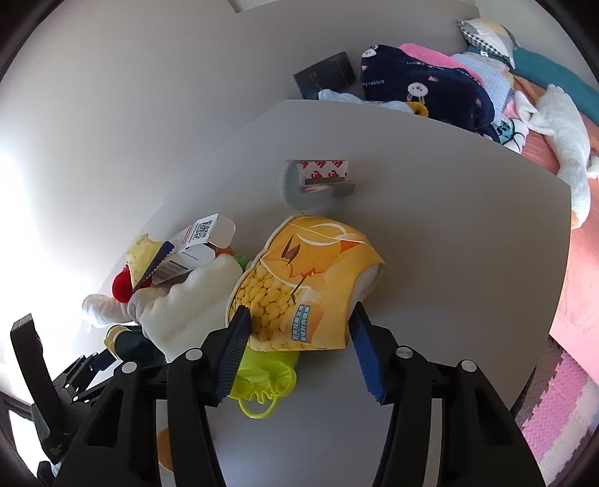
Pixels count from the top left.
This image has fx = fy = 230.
Can you tell me whether the yellow snack bag at (300,285) or the spot at (155,175) is closer to the camera? Answer in a sentence. The yellow snack bag at (300,285) is nearer the lens.
What's the camera's distance to the spot at (227,330)? A rough figure will do. Tell me briefly. Somewhere near 4 inches.
Estimate depth: the spot at (423,113). A rough figure will do. Tell me briefly. Depth: 12 inches.
distance the spot at (215,113) and the yellow snack bag at (300,285)
A rough figure will do. Answer in a sentence. It's about 15 inches.
Is the spot at (215,113) or the spot at (320,259) the nearer one? Answer in a sentence. The spot at (320,259) is closer.
How far back from the lens is the spot at (190,338)? A rough figure will do. Answer in a sentence. The camera is 5 inches from the spot at (190,338).
Distance between the spot at (334,274) and the spot at (190,338) please
A rough figure will do. Tell me briefly. Approximately 4 inches.
